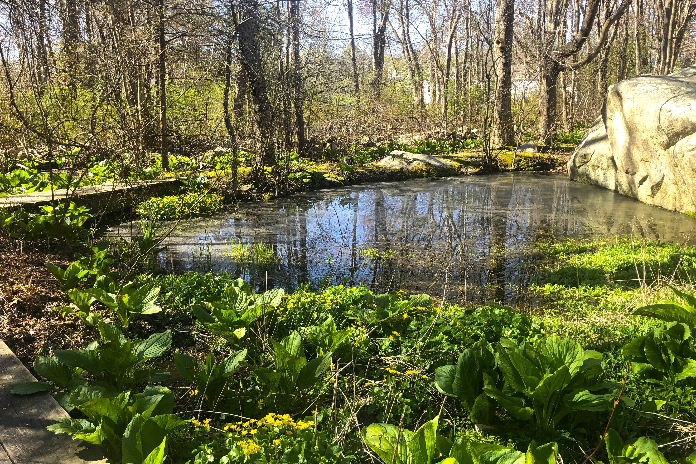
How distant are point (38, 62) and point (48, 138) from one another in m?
1.45

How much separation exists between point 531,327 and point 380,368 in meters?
1.24

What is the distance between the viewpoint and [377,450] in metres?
2.01

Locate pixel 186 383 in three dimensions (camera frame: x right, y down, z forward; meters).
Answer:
(-1.02, 0.95, 3.07)

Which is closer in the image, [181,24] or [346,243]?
[346,243]

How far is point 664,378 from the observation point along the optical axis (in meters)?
2.85

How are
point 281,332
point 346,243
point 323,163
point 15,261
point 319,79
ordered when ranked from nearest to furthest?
point 281,332 → point 15,261 → point 346,243 → point 319,79 → point 323,163

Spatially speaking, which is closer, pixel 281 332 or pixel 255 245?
pixel 281 332

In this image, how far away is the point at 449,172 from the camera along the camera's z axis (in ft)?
46.1

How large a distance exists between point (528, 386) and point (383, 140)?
1525 cm

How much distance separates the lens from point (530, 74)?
14.1 metres

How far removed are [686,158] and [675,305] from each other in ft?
19.8

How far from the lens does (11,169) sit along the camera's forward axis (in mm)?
9625

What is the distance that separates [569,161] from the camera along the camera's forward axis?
13023mm

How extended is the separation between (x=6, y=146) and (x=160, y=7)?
4.75 meters

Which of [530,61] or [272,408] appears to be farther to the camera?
[530,61]

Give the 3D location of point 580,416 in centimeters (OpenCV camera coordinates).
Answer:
(117, 93, 246)

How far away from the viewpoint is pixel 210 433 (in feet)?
7.89

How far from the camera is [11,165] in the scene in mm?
9578

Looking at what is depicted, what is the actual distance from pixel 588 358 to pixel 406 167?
1140cm

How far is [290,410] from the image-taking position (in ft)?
8.92

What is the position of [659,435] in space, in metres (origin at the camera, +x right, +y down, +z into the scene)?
(1.57, 1.03, 2.47)

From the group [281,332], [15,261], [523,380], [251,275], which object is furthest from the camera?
[251,275]
